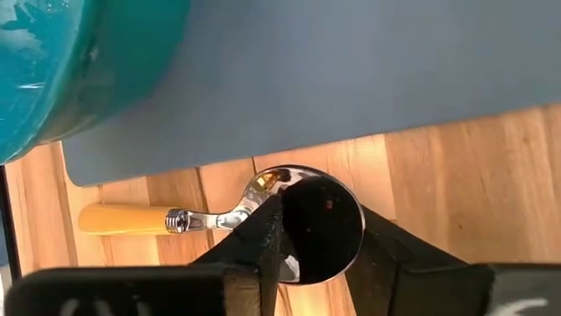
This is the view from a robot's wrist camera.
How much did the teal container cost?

I can't tell its price from the photo.

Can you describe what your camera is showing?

A metal utensil with a yellow-orange handle lies on a wooden surface below a grey mat, with part of a teal container at the upper left and my dark gripper at the bottom.

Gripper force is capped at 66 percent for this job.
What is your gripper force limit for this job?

66 percent

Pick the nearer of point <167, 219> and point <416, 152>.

point <416, 152>

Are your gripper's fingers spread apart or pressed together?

Spread apart

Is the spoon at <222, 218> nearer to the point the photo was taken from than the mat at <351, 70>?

No.

